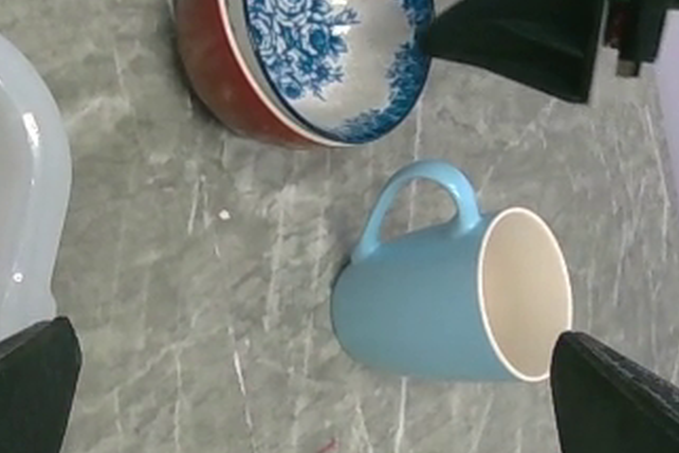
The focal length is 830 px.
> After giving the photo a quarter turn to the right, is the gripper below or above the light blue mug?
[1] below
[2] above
2
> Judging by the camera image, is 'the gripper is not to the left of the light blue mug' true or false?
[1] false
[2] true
1
